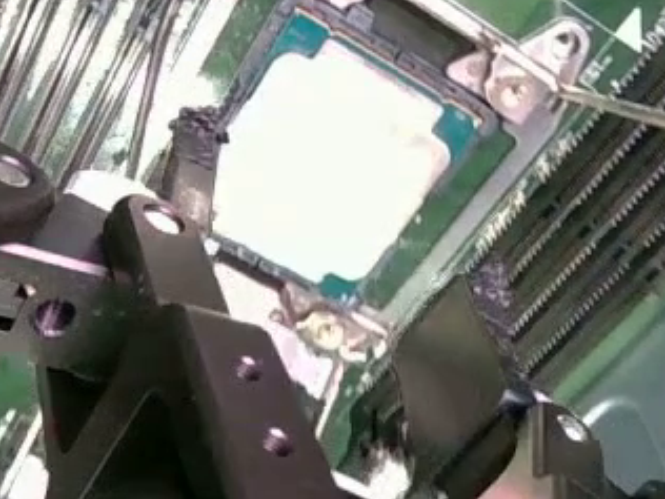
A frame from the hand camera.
Q1. How far is the surface at (x=375, y=474) from where the picture was taken (cm)? Tell me briefly.
A1. Roughly 21.0cm.

Q2. Range to the surface at (x=360, y=497) (cm)? Tell me briefly.
A2. Approximately 8.4cm.

Q3. Tell me the distance from the viewpoint to the surface at (x=436, y=363). Give it in cm. Tell me briefly.
A3. 14.3cm.

Q4. Is the surface at (x=615, y=306) in excess of 9cm from the lens?
A4. Yes

Q5. please estimate depth for the surface at (x=411, y=278)
Give it in cm. Tell me briefly.
A5. Roughly 20.0cm from the viewpoint.

Q6. If I drew a straight line from the surface at (x=360, y=497) to the surface at (x=375, y=474), how long would it be (cm)? Tell me briefly.
A6. The distance is about 13.1cm.

Q7. Length of the straight line joining the surface at (x=411, y=278) and the surface at (x=97, y=451) (cm)? Tell me briefly.
A7. I get 11.6cm.

Q8. Work out how far the surface at (x=367, y=470) is from the camera's viewpoint. Give it in cm. Tell me briefly.
A8. About 20.9cm from the camera.

